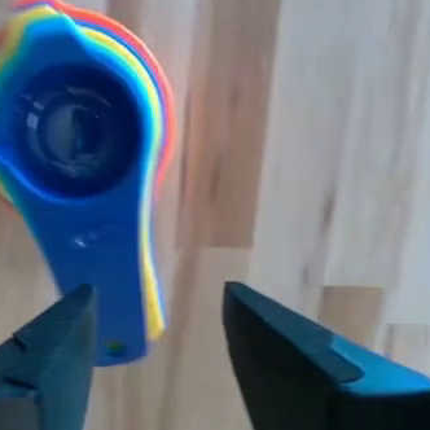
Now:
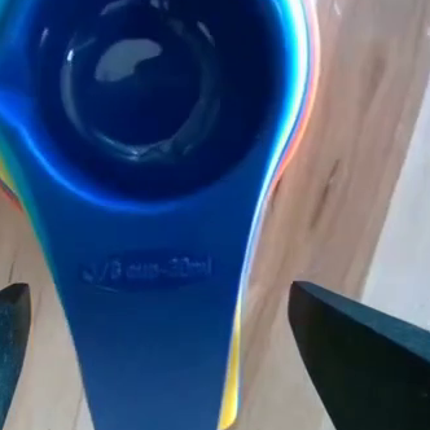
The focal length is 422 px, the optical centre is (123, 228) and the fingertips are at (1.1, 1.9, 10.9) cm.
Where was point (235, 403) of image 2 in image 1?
[159, 318]
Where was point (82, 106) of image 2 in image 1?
[43, 149]
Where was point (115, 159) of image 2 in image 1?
[65, 176]
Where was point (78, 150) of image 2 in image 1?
[43, 174]
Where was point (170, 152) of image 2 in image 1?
[93, 169]
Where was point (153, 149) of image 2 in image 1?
[84, 168]
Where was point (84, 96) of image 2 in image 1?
[43, 143]
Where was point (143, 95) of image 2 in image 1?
[76, 139]
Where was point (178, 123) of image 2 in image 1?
[94, 152]
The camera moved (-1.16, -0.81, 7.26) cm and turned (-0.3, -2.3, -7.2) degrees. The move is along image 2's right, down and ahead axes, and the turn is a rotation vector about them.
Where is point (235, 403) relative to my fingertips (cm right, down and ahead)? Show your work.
In image 1: (159, 318)
Lens distortion: small
Without the rotation = (159, 318) rotated by (0.3, 2.3, 7.2) degrees = (165, 321)
Disparity in y = 321 − 403 = -82 px
Pixels from centre = 321 − 228 = 93 px
Depth = (focal length × move down − pixels from centre × move ahead) / disparity = (422 × (-0.81) − 93 × 7.26) / (-82) = (-341.82 − 675.18) / (-82) = -1017 / (-82) = 12.4 cm
Right of the camera = (x − centre x) × depth / focal length = (235 − 123) × 12.4 / 422 = 3.3 cm
Down from the camera = (y − centre y) × depth / focal length = (403 − 228) × 12.4 / 422 = 5.1 cm
From the fingertips = (right, down, depth) − fingertips = (3.3, 5.1, 12.4) − (1.1, 1.9, 10.9) = (2.2, 3.2, 1.5) cm
Would closing now pinch that exact spot? no
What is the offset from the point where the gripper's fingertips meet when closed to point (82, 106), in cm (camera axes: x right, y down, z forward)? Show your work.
In image 1: (43, 149)
Lens distortion: small
Without the rotation = (43, 149) rotated by (0.3, 2.3, 7.2) degrees = (71, 139)
Disparity in y = 139 − 106 = 33 px
Pixels from centre = 139 − 228 = -89 px
Depth = (focal length × move down − pixels from centre × move ahead) / disparity = (422 × (-0.81) − (-89) × 7.26) / 33 = (-341.82 − (-646.14)) / 33 = 304.32 / 33 = 9.2 cm
Right of the camera = (x − centre x) × depth / focal length = (82 − 123) × 9.2 / 422 = -0.9 cm
Down from the camera = (y − centre y) × depth / focal length = (106 − 228) × 9.2 / 422 = -2.7 cm
From the fingertips = (right, down, depth) − fingertips = (-0.9, -2.7, 9.2) − (1.1, 1.9, 10.9) = (-2.0, -4.6, -1.7) cm
Would closing now pinch that exact spot? no
